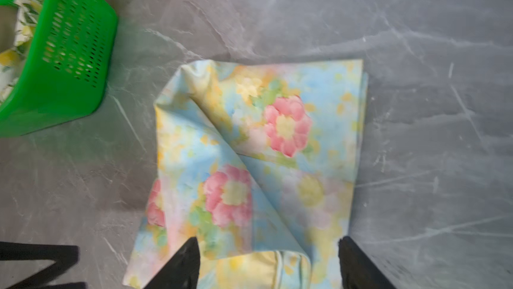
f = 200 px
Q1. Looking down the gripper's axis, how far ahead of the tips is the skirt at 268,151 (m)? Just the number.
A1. 0.095

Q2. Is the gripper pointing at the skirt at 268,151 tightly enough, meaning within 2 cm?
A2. yes

